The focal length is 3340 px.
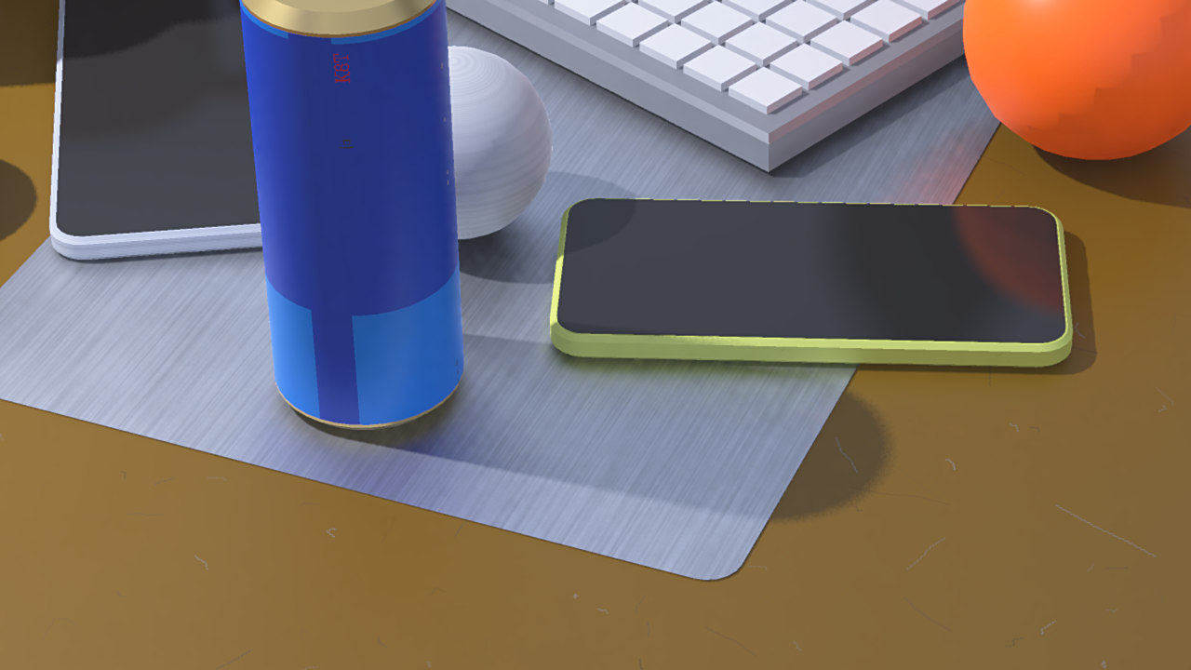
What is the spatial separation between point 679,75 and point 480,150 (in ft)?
0.343

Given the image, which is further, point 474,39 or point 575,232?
point 474,39

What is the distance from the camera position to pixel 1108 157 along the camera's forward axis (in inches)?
39.61

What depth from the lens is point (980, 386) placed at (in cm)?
93.3

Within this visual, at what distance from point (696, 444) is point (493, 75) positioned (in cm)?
13.0

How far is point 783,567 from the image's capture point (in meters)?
0.872

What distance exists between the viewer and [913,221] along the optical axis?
982 mm

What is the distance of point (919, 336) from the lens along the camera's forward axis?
0.937 metres

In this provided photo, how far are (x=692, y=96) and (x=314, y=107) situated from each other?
0.203m

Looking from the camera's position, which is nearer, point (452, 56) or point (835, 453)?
point (835, 453)

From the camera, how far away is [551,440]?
91.5cm

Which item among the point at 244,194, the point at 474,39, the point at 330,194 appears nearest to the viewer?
the point at 330,194

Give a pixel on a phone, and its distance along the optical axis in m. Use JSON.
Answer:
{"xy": [811, 283], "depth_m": 0.958}

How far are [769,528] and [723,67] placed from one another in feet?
0.664

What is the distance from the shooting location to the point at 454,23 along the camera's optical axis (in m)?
1.092

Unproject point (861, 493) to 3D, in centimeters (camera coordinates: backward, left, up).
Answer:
(-89.6, -7.1, -4.3)

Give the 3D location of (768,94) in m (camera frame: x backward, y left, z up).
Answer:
(-1.023, -0.053, 0.074)

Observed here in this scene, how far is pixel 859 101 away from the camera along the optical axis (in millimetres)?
1036
